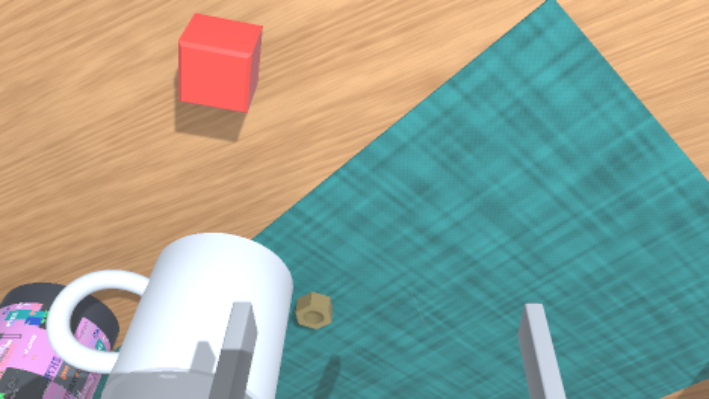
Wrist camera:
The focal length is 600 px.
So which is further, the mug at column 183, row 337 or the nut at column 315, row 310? The nut.
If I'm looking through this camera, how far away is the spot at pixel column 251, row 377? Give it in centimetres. 27.8 cm.
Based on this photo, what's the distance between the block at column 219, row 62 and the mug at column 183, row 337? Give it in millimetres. 125 mm.
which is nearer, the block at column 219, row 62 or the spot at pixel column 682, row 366 The block at column 219, row 62.
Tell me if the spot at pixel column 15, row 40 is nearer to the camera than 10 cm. No.
